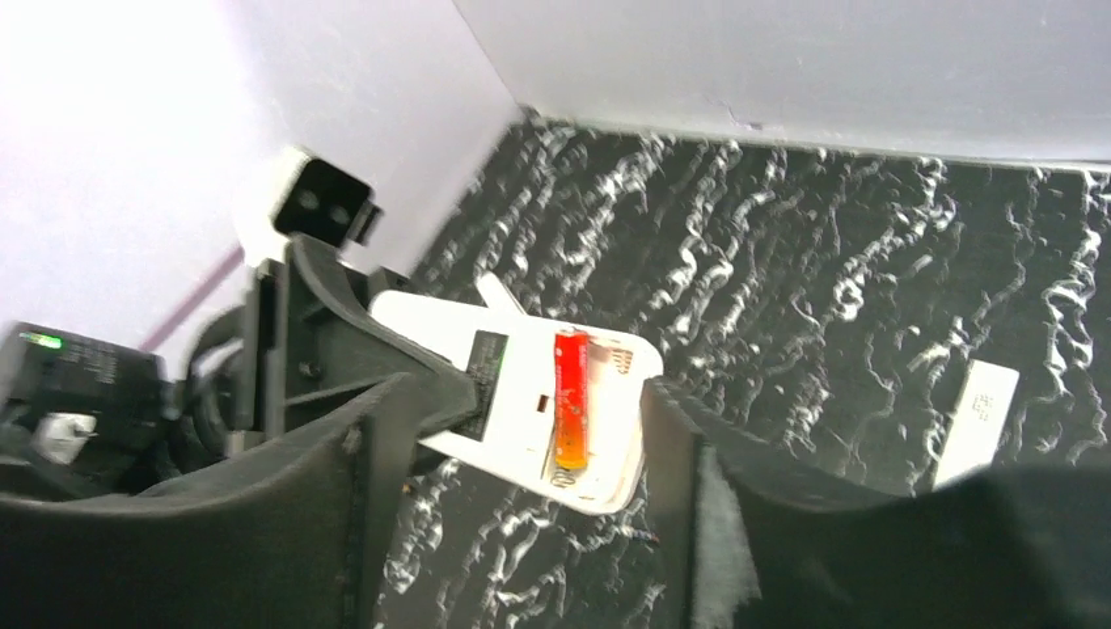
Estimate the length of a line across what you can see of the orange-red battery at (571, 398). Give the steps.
Actual size: about 4.1 cm
Edge pixels: (571, 330), (571, 469)
Size in pixels = 469 - 330 = 139 px
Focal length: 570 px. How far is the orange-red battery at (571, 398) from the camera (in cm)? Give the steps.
Depth = focal length * actual size / size in pixels = 570 * 4.1 / 139 = 16.8 cm
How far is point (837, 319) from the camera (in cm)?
53.3
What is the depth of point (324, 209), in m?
0.277
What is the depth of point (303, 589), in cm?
8.3
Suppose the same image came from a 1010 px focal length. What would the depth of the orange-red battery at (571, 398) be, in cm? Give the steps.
Depth = focal length * actual size / size in pixels = 1010 * 4.1 / 139 = 29.8 cm
